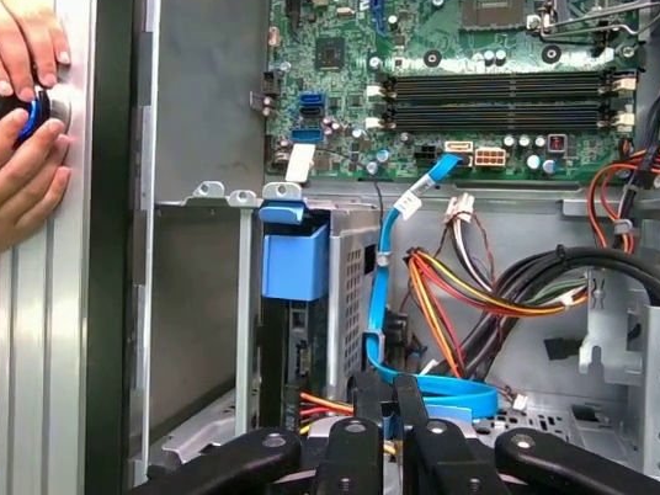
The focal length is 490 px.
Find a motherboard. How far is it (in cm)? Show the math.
Pixel: (472, 32)
Edge pixels: (269, 43), (639, 43)
Apparent size = 639 - 269 = 370 px
Real size ≈ 24.1 cm
Distance from the camera = focal length * real size / apparent size = 490 * 24.1 / 370 = 31.9 cm
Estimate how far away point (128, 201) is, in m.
0.202
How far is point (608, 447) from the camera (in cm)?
27.1
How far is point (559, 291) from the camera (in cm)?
29.7
